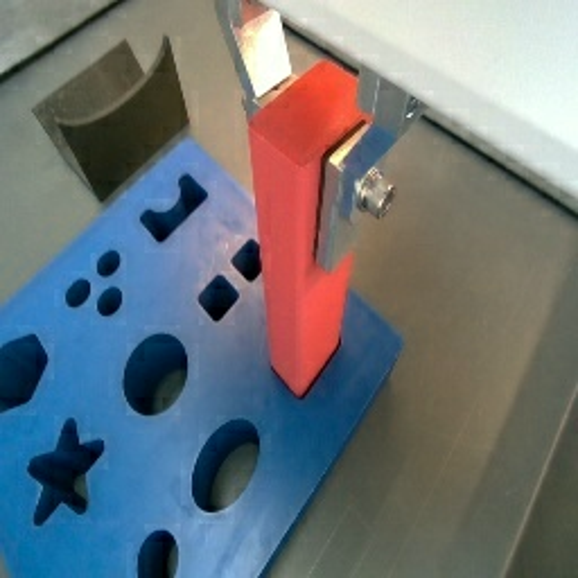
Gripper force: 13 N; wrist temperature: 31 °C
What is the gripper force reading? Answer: 13 N
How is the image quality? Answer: The picture is a little soft and grainy, but the main objects are clear.
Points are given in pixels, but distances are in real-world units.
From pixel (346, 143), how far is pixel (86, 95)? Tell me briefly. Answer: Just about 37.9 cm.
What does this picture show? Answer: It shows a gripper holding a red block at a blue board with shaped holes in it.
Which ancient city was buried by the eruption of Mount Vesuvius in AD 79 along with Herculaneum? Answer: Pompeii
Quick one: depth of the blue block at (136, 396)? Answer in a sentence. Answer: I'd estimate 24.3 cm.
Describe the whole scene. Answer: A metal gripper holds a long red block upright, with its lower end at an opening in a blue board. The board has cutouts of several shapes, including a star, ovals and small round holes. Behind it, a dark piece with a curved cutout sits on a dull grey-brown surface.
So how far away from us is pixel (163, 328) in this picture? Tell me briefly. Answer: Looks like 24.1 cm.
